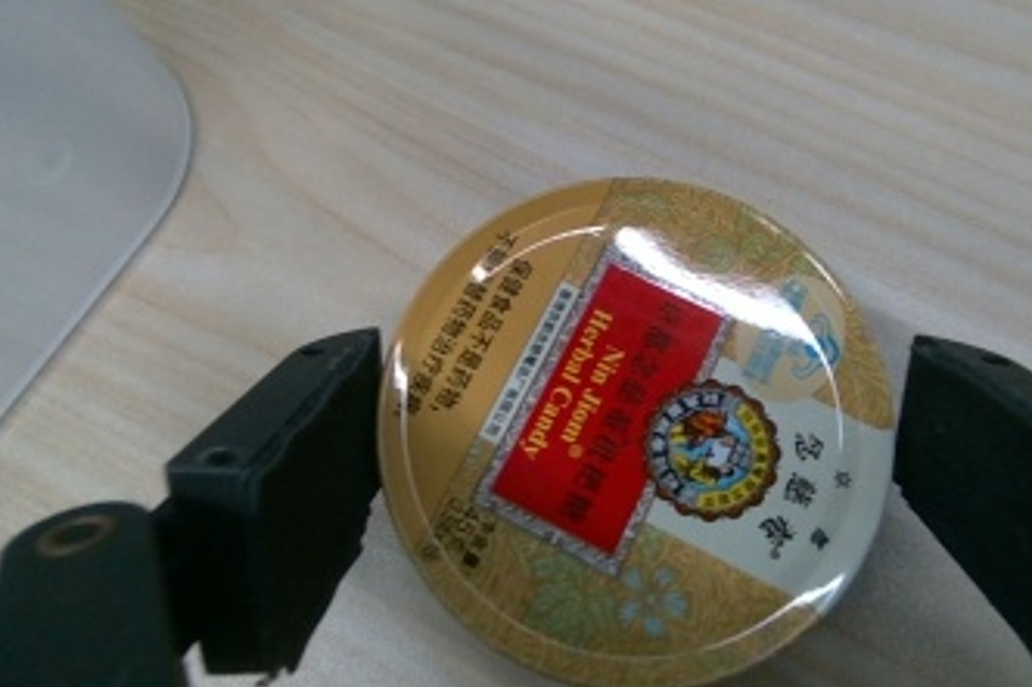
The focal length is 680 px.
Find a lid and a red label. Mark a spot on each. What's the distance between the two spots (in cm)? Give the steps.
Lid: at (635, 421), depth ≈ 9.1 cm
Red label: at (573, 477), depth ≈ 8.9 cm
Offset across the image ≈ 1.1 cm
Depth offset = 9.1 - 8.9 = 0.2 cm
Straight-line distance = sqrt(offset across the image^2 + depth offset^2) = sqrt(1.1^2 + 0.2^2) = 1.1 cm
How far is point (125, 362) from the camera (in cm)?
11.8
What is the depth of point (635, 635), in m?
0.083
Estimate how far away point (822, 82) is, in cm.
13.3
